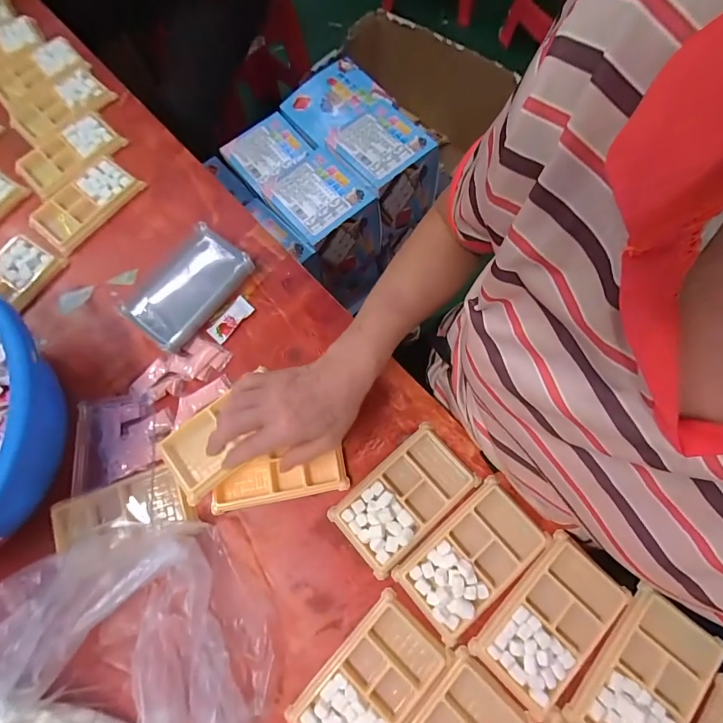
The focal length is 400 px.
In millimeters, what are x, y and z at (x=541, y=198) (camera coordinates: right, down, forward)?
(92, -84, 205)

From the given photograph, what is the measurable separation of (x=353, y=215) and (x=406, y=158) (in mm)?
126

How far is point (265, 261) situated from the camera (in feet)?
1.644

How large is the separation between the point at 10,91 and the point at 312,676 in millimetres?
873

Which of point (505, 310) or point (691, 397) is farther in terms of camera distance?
point (505, 310)

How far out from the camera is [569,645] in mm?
358

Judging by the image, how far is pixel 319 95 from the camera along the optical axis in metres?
0.731

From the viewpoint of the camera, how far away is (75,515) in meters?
0.409

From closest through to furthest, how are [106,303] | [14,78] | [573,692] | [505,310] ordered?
1. [505,310]
2. [573,692]
3. [106,303]
4. [14,78]

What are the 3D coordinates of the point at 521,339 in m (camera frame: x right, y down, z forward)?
(0.104, -0.014, 0.260)

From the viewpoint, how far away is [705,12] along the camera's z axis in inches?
5.76

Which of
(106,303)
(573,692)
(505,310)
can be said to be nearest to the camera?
(505,310)

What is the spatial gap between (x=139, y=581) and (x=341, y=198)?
557mm

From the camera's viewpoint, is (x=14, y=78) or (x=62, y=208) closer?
(x=62, y=208)

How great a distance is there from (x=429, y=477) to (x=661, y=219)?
311 mm

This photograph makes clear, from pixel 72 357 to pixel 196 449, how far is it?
208 millimetres

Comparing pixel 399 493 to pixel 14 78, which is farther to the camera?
pixel 14 78

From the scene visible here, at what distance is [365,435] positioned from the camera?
0.433 metres

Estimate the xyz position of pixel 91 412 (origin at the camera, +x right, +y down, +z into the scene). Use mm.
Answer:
(-301, 57, 447)

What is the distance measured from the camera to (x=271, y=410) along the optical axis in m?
0.349

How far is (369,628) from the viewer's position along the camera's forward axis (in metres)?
0.368

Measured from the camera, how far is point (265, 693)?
361 millimetres

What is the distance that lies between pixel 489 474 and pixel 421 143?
20.99 inches
